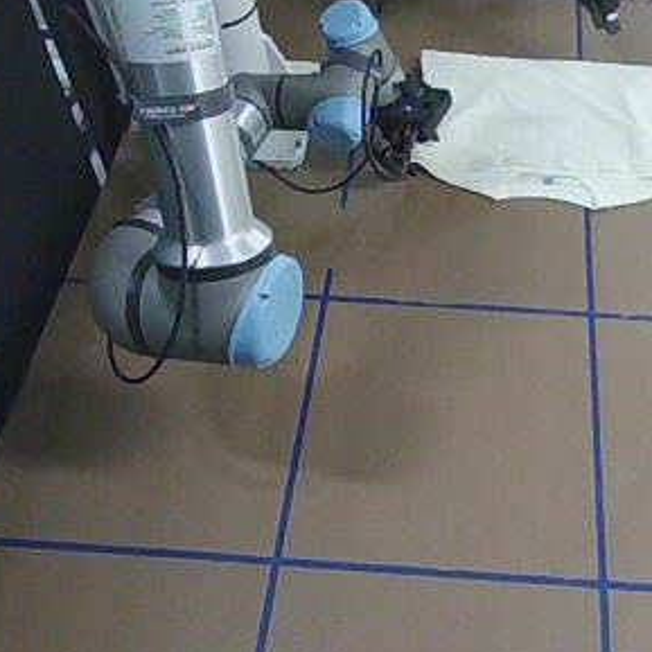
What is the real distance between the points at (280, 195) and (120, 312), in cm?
57.8
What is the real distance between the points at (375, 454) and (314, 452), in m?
0.081
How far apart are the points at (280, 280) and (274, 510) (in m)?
0.375
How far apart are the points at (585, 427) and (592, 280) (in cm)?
25.4
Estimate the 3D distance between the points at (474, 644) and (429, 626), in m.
0.056
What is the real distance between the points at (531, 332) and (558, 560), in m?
0.338
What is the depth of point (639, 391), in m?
1.160
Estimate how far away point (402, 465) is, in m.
1.094
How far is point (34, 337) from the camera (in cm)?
124.3
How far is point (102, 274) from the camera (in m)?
0.844
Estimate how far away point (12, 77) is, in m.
1.157
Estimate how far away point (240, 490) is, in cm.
107.4
